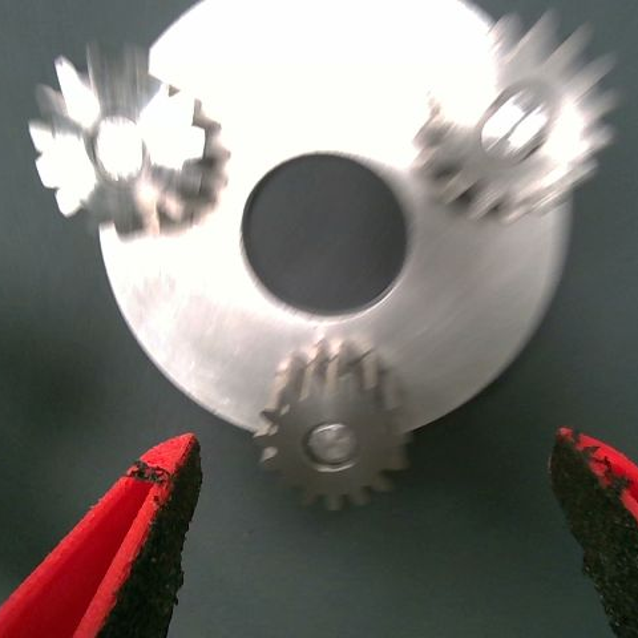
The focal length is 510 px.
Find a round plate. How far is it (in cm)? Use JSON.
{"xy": [297, 80], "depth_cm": 13.9}
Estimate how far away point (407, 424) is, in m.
0.17
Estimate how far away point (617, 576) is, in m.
0.07
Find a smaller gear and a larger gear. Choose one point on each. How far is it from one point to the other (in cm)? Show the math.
Smaller gear: at (129, 146), depth ≈ 12.5 cm
Larger gear: at (509, 162), depth ≈ 14.0 cm
Offset in the image plane ≈ 9.9 cm
Depth offset = 14.0 - 12.5 = 1.5 cm
Straight-line distance = √(offset in the image plane² + depth offset²) = √(9.9² + 1.5²) = 10.0 cm
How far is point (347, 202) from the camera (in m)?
0.15
